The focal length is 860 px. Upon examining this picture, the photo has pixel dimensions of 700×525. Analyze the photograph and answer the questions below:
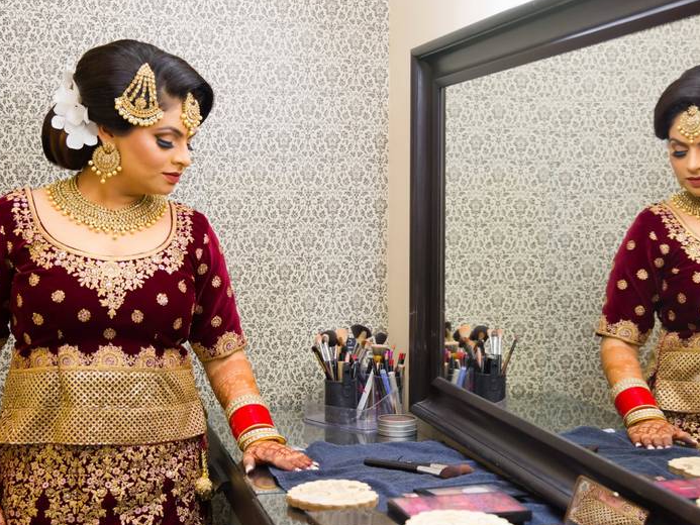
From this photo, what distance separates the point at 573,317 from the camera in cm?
138

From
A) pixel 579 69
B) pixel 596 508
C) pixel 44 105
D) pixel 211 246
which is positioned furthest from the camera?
pixel 44 105

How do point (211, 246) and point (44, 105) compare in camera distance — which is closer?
point (211, 246)

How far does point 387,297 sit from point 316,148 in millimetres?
418

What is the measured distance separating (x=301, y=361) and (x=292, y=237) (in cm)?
31

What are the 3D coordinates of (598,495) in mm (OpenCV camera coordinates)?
(334, 313, 1130)

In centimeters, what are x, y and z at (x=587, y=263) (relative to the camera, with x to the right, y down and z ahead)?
(37, 0, 134)

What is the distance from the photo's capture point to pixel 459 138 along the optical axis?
1.79 meters

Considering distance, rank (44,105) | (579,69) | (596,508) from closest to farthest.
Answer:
(596,508) → (579,69) → (44,105)

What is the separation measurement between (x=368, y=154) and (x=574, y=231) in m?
0.89

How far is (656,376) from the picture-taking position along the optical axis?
45.8 inches

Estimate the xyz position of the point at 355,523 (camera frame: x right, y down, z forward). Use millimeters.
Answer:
(7, 353, 1150)

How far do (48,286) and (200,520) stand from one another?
1.66 feet

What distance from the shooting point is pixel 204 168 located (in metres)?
2.05

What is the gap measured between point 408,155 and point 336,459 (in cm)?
80

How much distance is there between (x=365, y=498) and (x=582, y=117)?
2.24ft

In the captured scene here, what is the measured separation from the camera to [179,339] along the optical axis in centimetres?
154

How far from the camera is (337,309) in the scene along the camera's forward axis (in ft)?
7.12

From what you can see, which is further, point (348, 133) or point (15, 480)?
point (348, 133)

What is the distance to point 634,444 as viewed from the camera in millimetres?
1175

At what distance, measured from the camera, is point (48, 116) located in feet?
4.98

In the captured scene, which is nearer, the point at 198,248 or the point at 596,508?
the point at 596,508

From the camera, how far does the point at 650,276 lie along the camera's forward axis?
1.19 m
